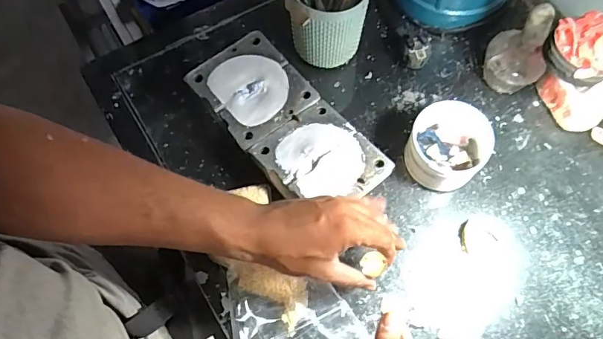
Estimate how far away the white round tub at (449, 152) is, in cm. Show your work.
Edges: (449, 100), (449, 192)
True span ≈ 11.3 cm
Apparent span = 192 - 100 = 92 px
Focal length ≈ 430 px
Distance = focal length · true span / apparent span = 430 · 11.3 / 92 = 52.8 cm
